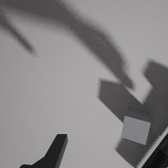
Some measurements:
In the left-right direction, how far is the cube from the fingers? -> Approximately 0.022 m to the right.
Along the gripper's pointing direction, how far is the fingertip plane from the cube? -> Looks like 0.017 m.
